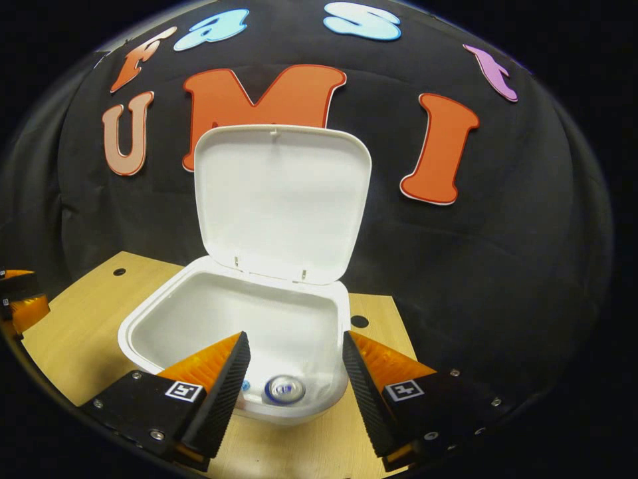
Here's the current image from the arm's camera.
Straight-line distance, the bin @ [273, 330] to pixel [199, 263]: 6.6 inches.
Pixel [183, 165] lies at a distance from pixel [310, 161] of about 16.9 inches.
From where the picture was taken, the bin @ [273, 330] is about 12.2 inches away.
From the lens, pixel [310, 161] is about 7.9 inches away.
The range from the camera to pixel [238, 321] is 12.3 inches.
